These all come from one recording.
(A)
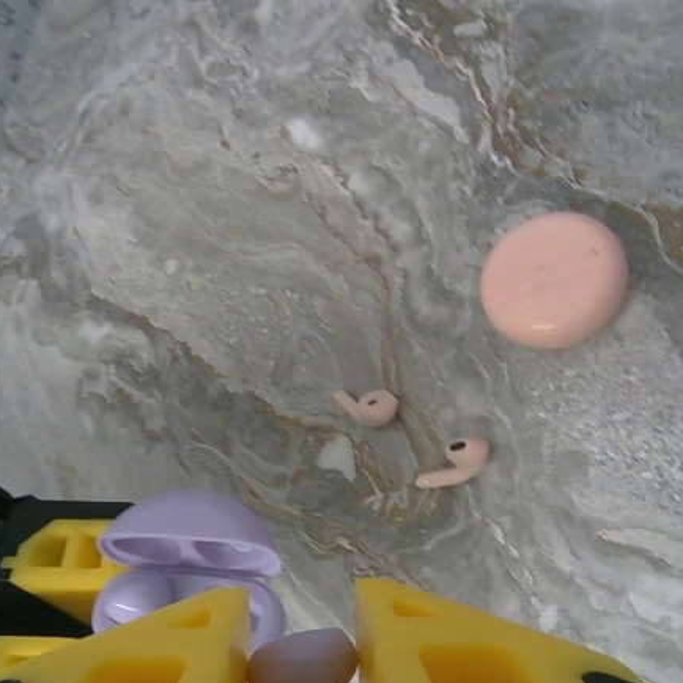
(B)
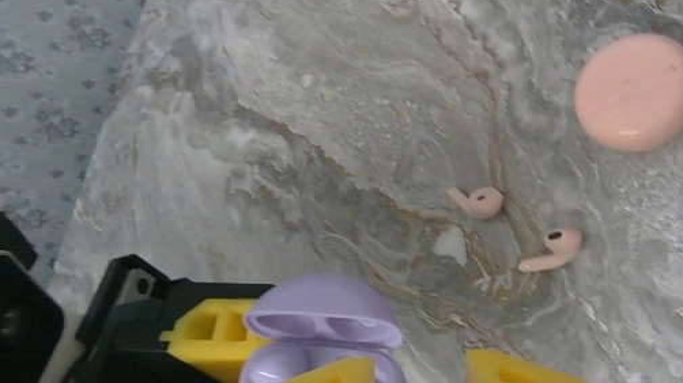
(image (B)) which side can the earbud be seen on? Right.
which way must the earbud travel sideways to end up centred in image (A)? Left.
